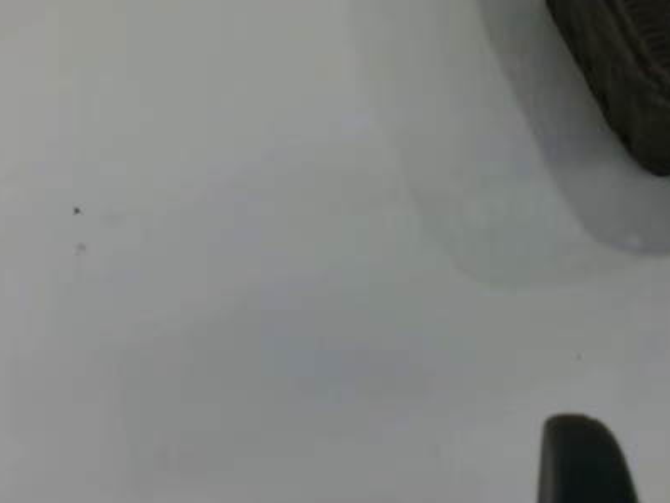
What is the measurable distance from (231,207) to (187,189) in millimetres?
24

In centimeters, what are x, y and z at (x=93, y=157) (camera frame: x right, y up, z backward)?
(-11.8, 4.6, -51.4)

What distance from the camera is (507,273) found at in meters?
0.471

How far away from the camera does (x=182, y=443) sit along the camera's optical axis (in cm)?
44.7

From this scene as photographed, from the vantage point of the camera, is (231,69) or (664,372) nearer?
(664,372)

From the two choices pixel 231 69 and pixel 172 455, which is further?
pixel 231 69

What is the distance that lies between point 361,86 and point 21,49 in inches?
7.03

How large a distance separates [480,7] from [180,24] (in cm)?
15.7

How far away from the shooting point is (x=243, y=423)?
1.472ft

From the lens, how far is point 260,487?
43.6 cm

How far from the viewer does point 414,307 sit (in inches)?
18.37

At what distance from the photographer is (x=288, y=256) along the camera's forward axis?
482 mm

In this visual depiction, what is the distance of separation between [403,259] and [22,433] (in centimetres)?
18.4

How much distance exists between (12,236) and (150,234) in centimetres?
6.5

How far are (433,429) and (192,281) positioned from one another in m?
0.131

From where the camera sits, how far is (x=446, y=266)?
1.556ft

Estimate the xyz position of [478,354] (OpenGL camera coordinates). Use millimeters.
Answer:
(64, -46, -454)

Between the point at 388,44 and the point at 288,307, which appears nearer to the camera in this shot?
the point at 288,307

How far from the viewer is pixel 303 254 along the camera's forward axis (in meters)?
0.482

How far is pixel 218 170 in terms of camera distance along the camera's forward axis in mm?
506

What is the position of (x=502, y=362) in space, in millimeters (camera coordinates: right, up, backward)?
(74, -49, -452)
